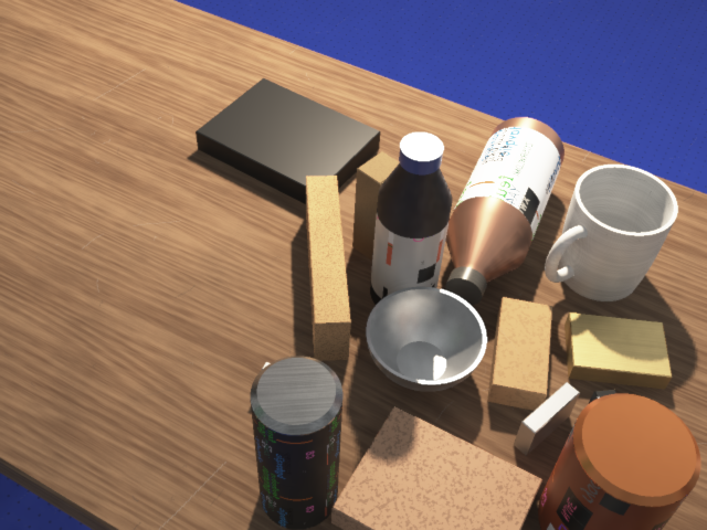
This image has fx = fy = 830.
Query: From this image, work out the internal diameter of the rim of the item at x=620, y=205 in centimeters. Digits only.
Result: 7
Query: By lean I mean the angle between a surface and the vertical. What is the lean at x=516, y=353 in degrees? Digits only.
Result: 90
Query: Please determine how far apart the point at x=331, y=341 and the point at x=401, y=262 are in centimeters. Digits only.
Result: 8
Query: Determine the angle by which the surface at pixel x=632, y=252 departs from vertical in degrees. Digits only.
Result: 1
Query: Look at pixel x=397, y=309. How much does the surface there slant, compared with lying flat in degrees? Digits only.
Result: 65
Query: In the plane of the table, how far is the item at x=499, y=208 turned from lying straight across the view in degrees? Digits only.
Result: 67
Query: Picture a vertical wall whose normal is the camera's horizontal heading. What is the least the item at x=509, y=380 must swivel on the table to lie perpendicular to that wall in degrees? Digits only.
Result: 9
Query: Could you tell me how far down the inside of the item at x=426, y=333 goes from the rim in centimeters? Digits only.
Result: 4
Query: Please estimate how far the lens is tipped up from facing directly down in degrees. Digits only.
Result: 41
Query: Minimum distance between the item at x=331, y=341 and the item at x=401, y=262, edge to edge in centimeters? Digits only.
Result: 2
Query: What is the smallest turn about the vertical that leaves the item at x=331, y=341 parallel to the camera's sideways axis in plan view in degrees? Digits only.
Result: 85
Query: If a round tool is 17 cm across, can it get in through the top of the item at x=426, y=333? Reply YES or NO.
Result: NO
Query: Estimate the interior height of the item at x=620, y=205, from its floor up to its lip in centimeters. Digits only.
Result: 8
